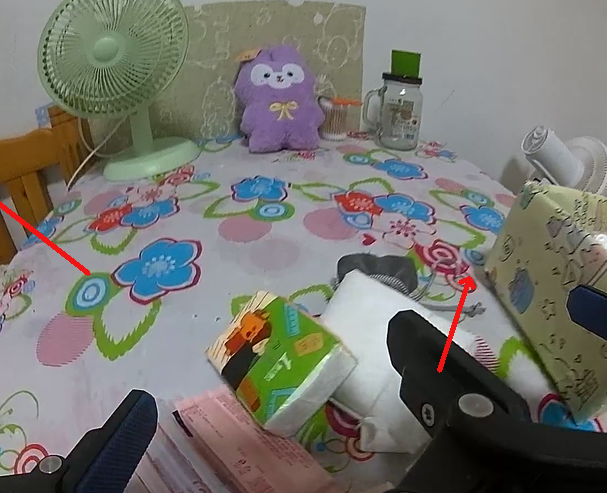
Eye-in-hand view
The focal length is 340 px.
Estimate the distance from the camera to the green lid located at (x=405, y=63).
The green lid located at (x=405, y=63) sits about 519 mm away.
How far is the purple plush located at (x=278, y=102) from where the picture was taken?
The depth is 531 mm.
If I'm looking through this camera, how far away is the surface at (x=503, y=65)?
The camera is 661 mm from the surface at (x=503, y=65).
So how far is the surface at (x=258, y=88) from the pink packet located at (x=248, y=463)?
My estimate is 551 mm.
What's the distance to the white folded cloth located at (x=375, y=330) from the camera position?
Approximately 172 mm.
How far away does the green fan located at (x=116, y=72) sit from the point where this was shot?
It's roughly 360 mm from the lens.
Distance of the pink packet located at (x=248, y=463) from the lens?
It's about 132 mm away.
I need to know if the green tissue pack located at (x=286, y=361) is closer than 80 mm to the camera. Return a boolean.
False
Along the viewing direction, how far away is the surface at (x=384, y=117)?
It's about 579 mm away.
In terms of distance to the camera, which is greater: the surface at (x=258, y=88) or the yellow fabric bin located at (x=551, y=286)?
The surface at (x=258, y=88) is further.
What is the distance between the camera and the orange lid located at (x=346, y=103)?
579 mm from the camera.
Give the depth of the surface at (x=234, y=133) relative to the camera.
Depth: 668 mm.
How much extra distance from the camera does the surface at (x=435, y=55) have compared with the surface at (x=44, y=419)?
The surface at (x=435, y=55) is 489 mm farther back.
